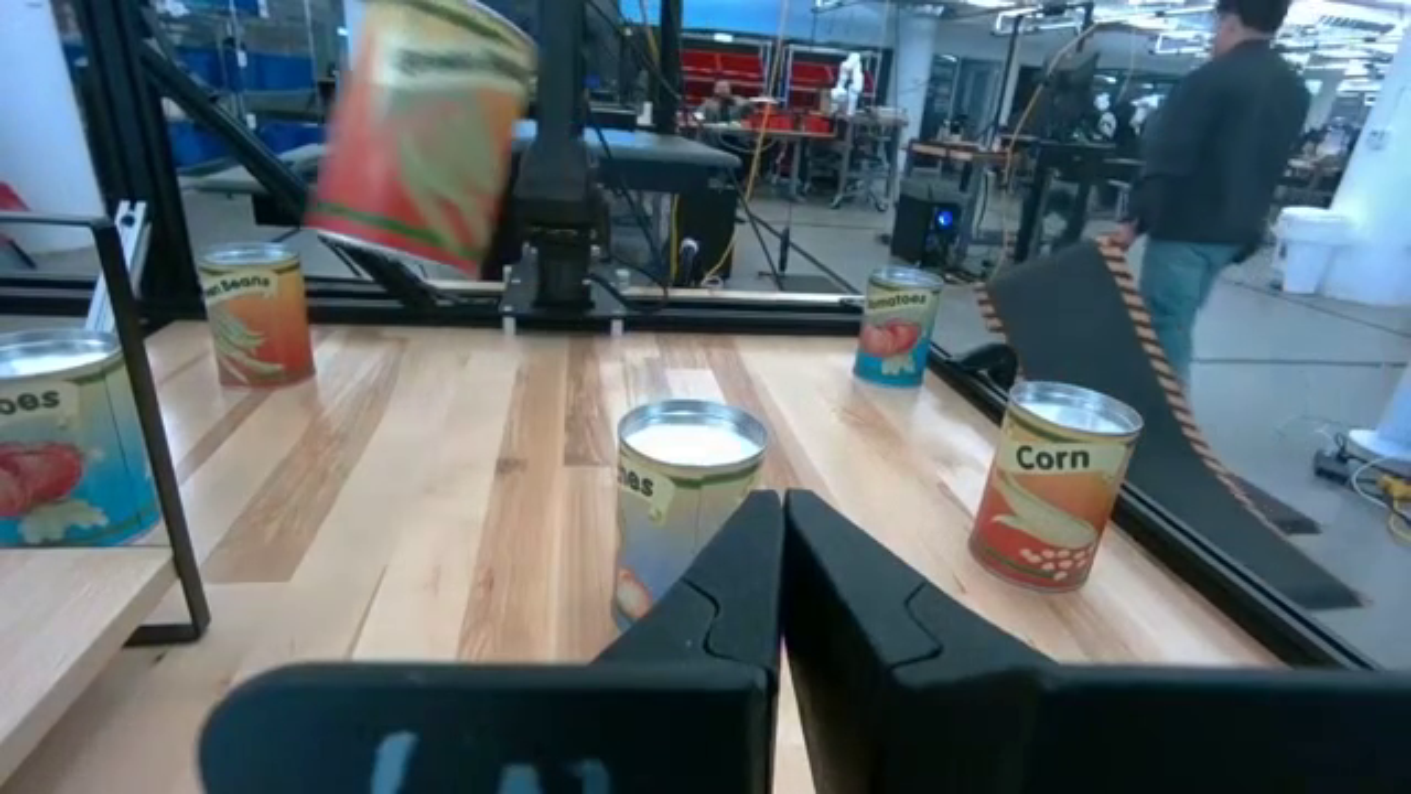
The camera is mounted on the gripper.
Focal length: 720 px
Does the left half of the photo contain more or less of the orange-labelled can at 252,279 than the right half?
A. more
B. less
Answer: A
With x increasing to the right across the image, is the x-coordinate of the mid-table can at 905,287 greater than that of the orange-labelled can at 252,279?
A. no
B. yes
Answer: B
